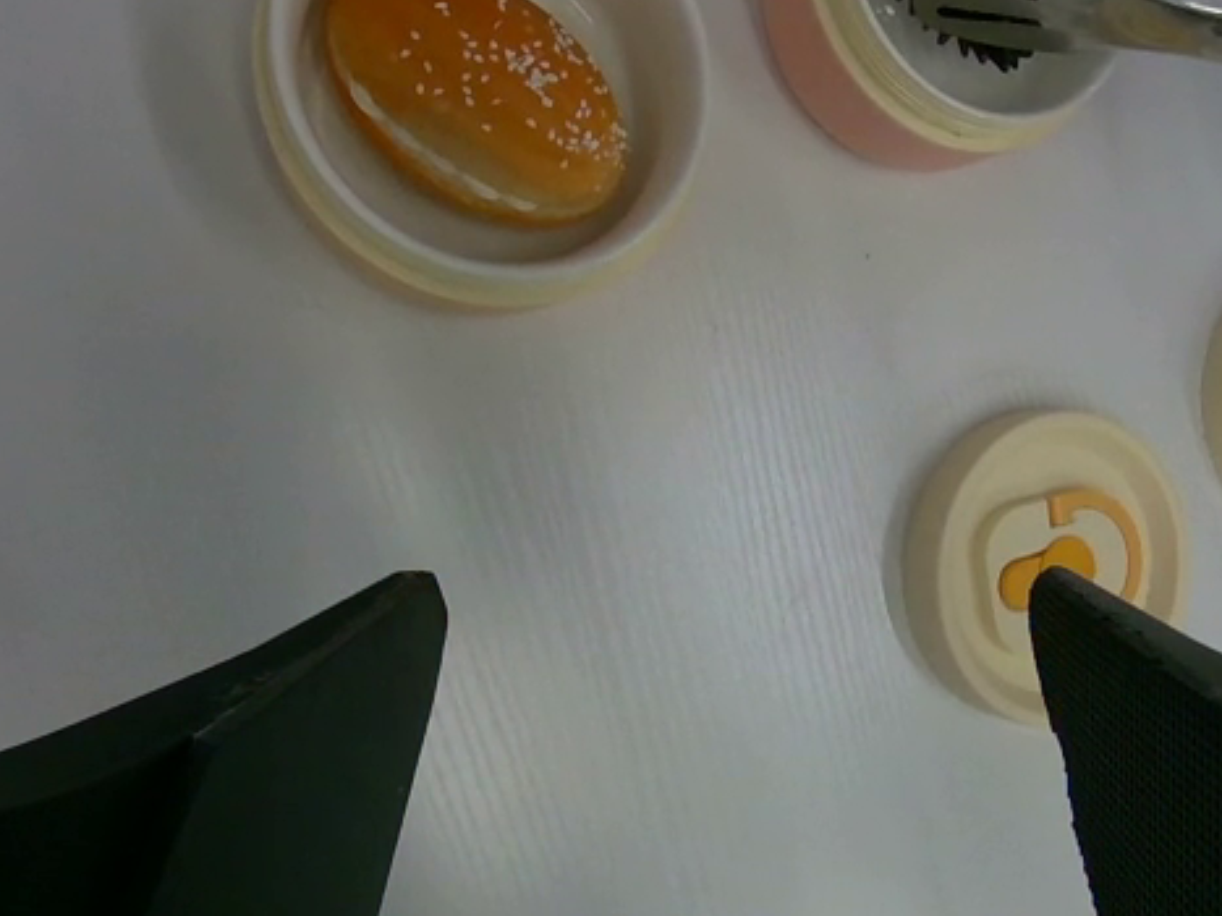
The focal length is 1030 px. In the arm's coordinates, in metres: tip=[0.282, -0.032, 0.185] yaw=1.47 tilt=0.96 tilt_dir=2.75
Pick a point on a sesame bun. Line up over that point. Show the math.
Sesame bun: pixel (474, 85)
Spot straight below the gripper: (520, 547)
Error right in the image ≈ -0.023 m
Error up in the image ≈ 0.113 m
Image right, in the arm's axes = (cos(yaw), sin(yaw)) = (cos(1.47), sin(1.47)) = (0.101, 0.995)
Image up, in the arm's axes = (-sin(yaw), cos(yaw)) = (-0.995, 0.101)
Move = error right × image right + error up × image up = -0.023 × (0.101, 0.995) + 0.113 × (-0.995, 0.101) = (-0.115, -0.011) m
Target = tip + move = (0.282, -0.032) + (-0.115, -0.011) = (0.167, -0.043) m
Length of the move = √((-0.115)² + (-0.011)²) = 0.116 m
Lined up before the move (within 0.02 m)? 0.116 ≥ 0.02, so no
